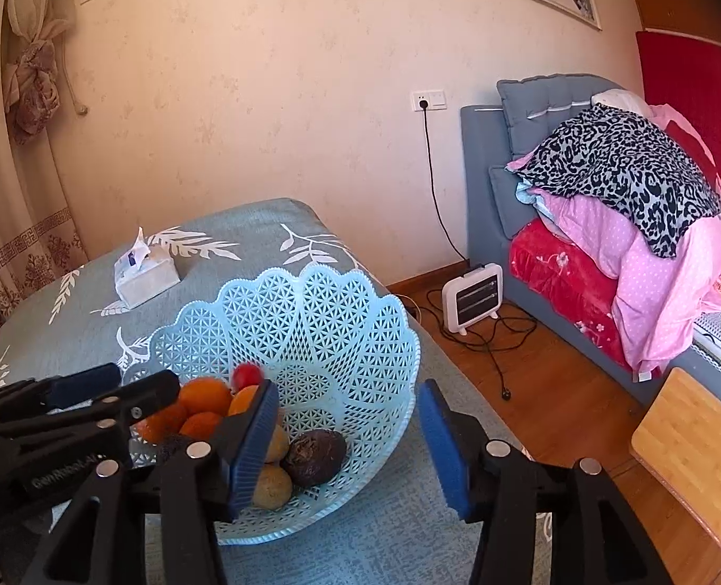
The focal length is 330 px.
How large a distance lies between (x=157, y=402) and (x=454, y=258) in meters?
1.65

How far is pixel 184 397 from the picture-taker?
19.3 centimetres

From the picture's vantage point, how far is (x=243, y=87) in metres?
0.96

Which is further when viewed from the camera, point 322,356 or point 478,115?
point 478,115

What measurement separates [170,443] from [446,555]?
0.16 m

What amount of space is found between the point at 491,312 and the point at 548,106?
1028mm

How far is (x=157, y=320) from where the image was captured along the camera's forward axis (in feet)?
1.12

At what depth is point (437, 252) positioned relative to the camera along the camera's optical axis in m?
1.59

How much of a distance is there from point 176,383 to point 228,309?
129 mm

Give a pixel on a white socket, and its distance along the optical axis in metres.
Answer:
(428,100), 1.229 metres

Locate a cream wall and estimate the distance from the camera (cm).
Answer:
[270,92], 100.4 cm

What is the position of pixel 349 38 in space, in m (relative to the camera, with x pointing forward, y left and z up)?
(1.003, 0.028, 1.012)

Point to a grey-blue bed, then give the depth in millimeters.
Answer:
[486, 182], 1344 millimeters

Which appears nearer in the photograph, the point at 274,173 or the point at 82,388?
the point at 82,388

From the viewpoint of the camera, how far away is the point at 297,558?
0.13m

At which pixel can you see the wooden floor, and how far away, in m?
(550,398), 0.974 m

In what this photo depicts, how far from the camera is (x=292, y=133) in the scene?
1.11 metres

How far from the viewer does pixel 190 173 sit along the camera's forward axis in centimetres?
102.3

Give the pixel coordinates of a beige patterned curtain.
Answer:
(15, 134)

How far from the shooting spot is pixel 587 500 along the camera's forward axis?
0.05 metres

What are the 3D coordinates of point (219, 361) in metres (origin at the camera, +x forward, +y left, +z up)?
(0.254, 0.119, -0.058)

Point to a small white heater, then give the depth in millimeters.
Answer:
(473,298), 1303 millimeters
